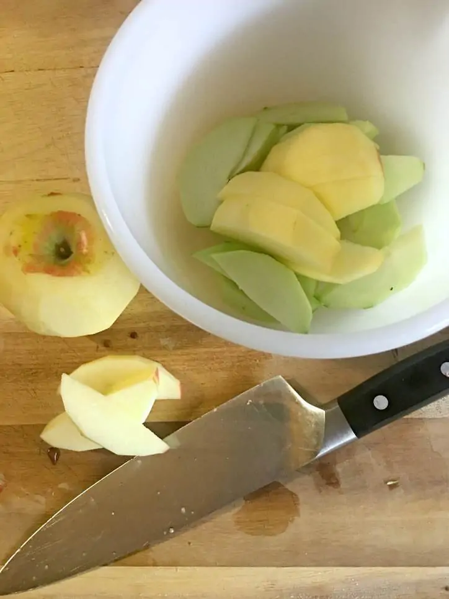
How far does the apple slice @ column 275, row 230 lie from the point of view of this shot? Answer in millimeters. Roughly is fine. Format: JSON

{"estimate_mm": 546}

what is distance of the spot at pixel column 234, row 23 to the camera
Answer in millimeters. Roughly is fine. Format: JSON

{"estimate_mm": 585}

Let me know the depth of the pale green apple slice @ column 212, row 168. Answer in millimeters. Roughly is fine. Format: JSON

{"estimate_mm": 591}

Can you tell how far the spot at pixel column 80, row 205 is from the camera? Answer in millimeters. Roughly is fine. Format: JSON

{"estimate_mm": 625}

Less than 500 millimetres from the camera: is that where the spot at pixel column 319, row 97 is? Format: JSON

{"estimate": false}

Give me the range from the camera to the spot at pixel column 135, row 111. Answer in millimeters. Roughly is fine. Format: JSON

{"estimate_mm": 571}

Say how far the spot at pixel column 234, row 23 is from the pale green apple slice @ column 212, row 168. Answer in millimeters. Roughly is fine. Format: JSON

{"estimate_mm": 86}

